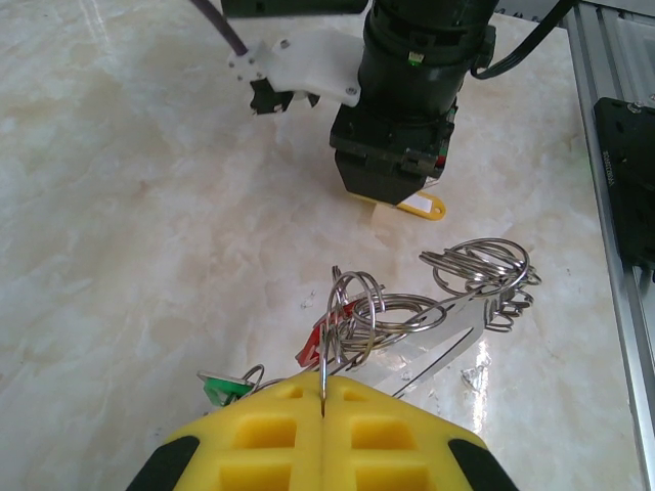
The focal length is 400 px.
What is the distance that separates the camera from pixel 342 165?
25.8cm

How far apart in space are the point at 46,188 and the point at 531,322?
1.186ft

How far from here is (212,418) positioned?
7.1 cm

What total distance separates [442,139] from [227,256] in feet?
0.519

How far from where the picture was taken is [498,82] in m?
0.418

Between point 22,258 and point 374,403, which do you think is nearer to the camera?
point 374,403

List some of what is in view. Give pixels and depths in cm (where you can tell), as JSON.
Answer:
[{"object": "red-tagged key", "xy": [309, 347]}, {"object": "keyring", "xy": [404, 308]}, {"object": "yellow-tagged key", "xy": [422, 208], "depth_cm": 31.1}, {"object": "green-tagged key", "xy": [220, 387]}, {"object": "tabletop", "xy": [124, 205], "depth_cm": 29.3}]

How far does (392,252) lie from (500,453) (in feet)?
0.468

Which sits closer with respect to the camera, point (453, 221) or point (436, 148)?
point (436, 148)

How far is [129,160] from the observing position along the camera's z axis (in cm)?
31.6

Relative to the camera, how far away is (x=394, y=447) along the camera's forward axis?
0.073 m

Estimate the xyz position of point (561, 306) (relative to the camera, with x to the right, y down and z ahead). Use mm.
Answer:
(172, 41, 285)

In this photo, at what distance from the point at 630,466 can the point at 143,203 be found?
35.7cm

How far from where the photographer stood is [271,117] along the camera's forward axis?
35.7cm

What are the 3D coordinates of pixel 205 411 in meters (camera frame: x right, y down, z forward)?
(-0.065, 0.092, 0.227)

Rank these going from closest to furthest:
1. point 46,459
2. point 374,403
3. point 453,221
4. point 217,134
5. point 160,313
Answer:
point 374,403 < point 46,459 < point 160,313 < point 453,221 < point 217,134

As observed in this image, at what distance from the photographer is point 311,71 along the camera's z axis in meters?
0.223

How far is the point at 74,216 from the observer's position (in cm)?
28.4
